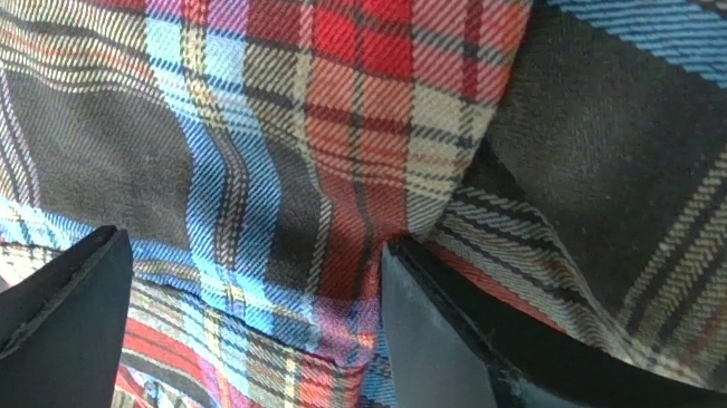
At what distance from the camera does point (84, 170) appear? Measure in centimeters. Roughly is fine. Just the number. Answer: 16
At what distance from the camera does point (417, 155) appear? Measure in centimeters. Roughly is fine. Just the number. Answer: 12
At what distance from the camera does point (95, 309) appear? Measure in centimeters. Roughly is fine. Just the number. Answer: 12
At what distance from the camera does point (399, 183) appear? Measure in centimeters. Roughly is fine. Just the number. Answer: 13
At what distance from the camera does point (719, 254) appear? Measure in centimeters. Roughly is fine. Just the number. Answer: 11
